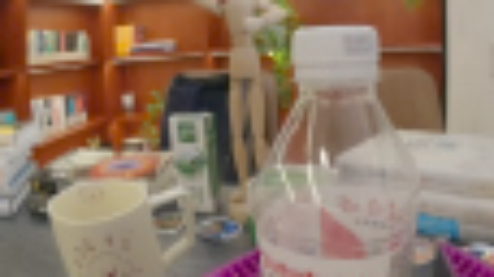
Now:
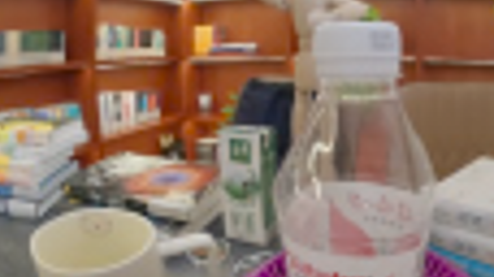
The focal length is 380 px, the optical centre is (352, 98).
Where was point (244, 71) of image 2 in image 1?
[165, 69]
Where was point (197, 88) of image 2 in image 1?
[119, 89]
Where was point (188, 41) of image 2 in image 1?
[110, 42]
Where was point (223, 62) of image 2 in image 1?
[144, 61]
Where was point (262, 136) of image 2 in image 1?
[205, 119]
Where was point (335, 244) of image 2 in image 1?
moved
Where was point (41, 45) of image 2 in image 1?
out of view
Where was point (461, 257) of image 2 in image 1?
hidden
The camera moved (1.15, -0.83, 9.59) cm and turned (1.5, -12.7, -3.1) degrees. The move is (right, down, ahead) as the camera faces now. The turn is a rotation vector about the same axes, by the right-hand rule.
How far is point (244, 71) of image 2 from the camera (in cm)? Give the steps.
Match in image 1: (165, 69)
Lens distortion: too large to triangulate
Estimated depth ≈ 256.0 cm
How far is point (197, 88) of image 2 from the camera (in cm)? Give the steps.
Match in image 1: (119, 89)
Lens distortion: too large to triangulate
Estimated depth ≈ 259.7 cm
